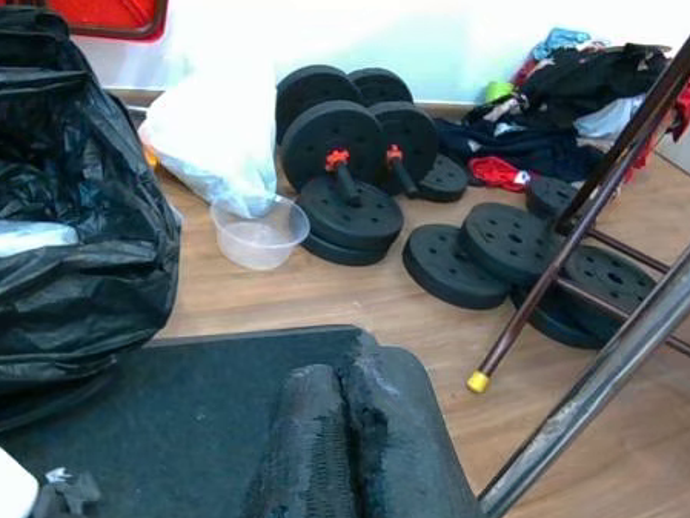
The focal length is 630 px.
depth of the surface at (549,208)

Somewhere near 142.1 centimeters.

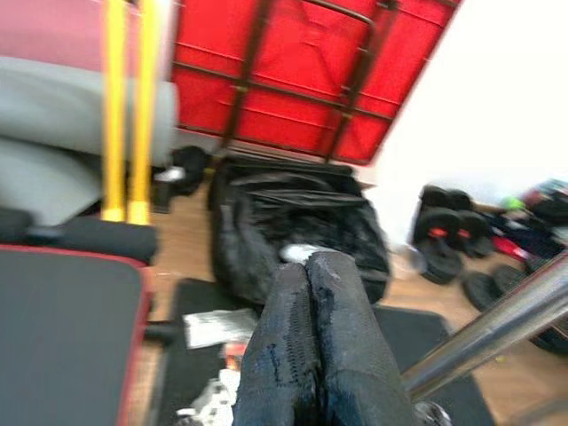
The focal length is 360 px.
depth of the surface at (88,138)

Somewhere near 96.6 centimeters.

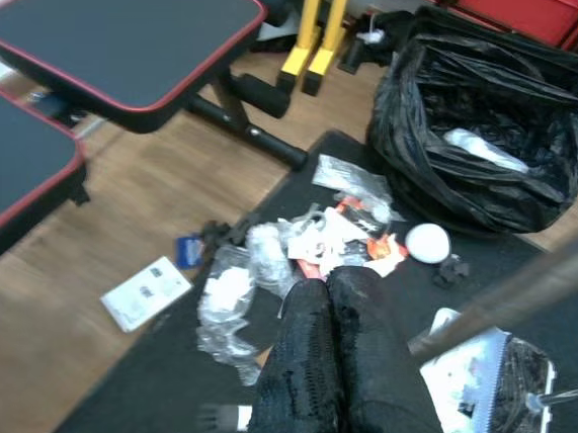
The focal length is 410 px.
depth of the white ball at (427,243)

Somewhere near 92.4 centimeters.

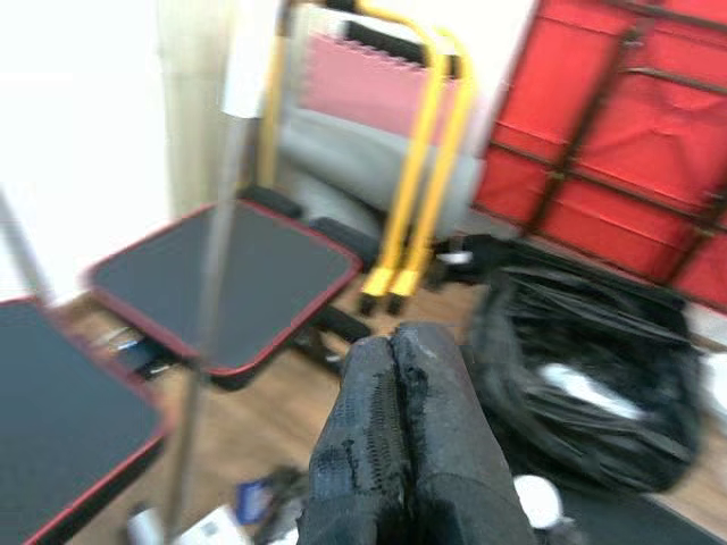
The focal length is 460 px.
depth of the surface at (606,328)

Somewhere near 102.8 centimeters.

